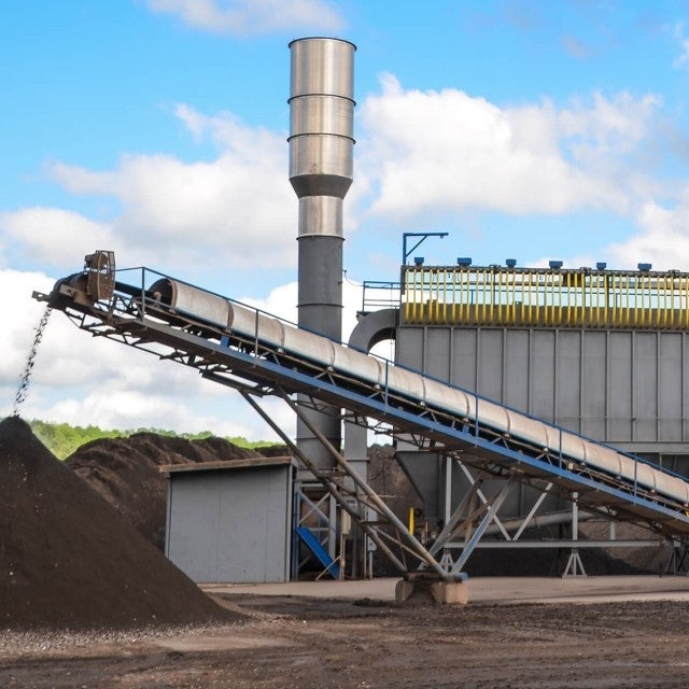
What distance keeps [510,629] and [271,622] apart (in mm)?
4270

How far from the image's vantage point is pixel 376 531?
95.2 feet

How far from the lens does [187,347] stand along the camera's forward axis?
77.9ft

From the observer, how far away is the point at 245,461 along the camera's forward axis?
130 feet

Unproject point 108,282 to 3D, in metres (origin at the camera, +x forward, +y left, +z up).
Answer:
(22.41, 4.10, 1.08)

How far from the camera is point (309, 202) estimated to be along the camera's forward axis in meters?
37.8

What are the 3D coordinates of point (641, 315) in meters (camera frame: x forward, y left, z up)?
(41.38, -9.51, 0.91)

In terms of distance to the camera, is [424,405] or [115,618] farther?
[424,405]

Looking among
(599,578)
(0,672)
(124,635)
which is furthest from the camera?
(599,578)

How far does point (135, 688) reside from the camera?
1469 cm

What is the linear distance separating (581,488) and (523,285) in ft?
40.0

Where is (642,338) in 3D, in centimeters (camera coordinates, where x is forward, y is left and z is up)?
(4141, -955, 19)

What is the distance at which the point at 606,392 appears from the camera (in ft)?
135

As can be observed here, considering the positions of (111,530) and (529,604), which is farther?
(529,604)

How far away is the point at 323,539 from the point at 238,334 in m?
18.0

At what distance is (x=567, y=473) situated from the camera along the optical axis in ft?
96.4

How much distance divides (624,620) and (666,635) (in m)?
2.65

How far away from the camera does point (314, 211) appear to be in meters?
37.8

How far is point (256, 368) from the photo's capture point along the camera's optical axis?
2462 cm

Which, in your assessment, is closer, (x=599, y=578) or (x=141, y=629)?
(x=141, y=629)

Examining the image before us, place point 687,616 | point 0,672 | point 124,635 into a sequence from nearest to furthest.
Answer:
point 0,672 → point 124,635 → point 687,616

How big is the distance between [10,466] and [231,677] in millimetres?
7521

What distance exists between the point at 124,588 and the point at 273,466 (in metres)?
18.6
